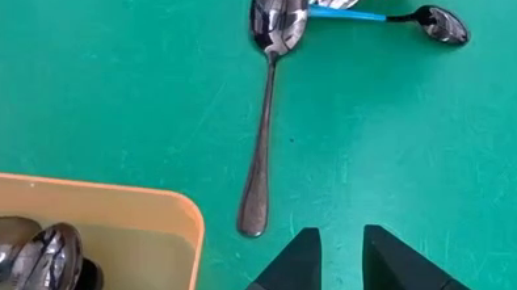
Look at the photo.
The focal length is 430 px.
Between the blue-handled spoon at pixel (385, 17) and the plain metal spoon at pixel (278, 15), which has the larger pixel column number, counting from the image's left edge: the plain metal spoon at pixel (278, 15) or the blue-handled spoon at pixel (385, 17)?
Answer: The blue-handled spoon.
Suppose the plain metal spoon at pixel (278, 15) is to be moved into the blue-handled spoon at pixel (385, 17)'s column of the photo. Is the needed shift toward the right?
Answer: Yes.
